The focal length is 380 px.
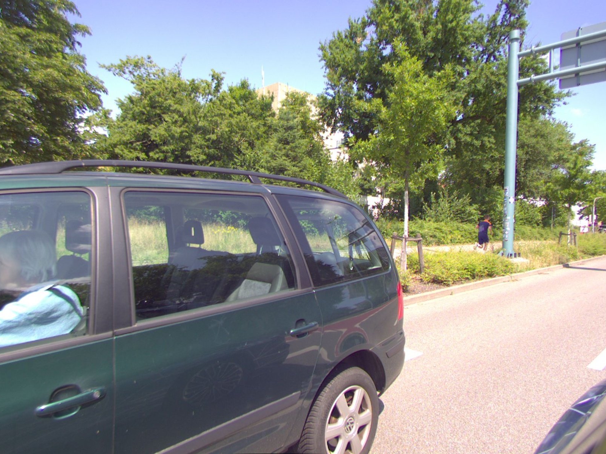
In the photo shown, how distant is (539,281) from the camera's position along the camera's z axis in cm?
1030

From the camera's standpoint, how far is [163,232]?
160 centimetres

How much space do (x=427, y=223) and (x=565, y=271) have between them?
9.27 m

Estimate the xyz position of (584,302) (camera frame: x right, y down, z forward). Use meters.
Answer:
(5.47, 1.41, 7.73)

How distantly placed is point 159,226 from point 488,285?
9542 mm

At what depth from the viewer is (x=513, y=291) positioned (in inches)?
347

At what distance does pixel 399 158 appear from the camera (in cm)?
898

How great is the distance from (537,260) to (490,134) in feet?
41.9

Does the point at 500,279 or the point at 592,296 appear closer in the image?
the point at 592,296

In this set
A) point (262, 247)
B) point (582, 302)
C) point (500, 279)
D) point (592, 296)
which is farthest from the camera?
point (500, 279)

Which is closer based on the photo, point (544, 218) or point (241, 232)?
point (241, 232)

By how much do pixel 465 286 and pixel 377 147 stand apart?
3712mm

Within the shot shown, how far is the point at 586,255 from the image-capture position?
17.6 meters

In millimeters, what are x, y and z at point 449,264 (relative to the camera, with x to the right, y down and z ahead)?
(3478, 856, 9266)

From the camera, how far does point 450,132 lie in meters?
24.2

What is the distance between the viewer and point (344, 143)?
925 centimetres

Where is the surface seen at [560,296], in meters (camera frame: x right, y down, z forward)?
(5.37, 1.40, 8.27)

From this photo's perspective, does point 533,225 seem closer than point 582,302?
No

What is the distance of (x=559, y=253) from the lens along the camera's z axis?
1449cm

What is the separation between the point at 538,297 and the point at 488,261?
7.97 ft

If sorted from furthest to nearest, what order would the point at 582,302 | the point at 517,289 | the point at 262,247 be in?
the point at 517,289
the point at 582,302
the point at 262,247

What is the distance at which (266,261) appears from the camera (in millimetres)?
3675

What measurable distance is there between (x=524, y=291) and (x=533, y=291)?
0.58ft
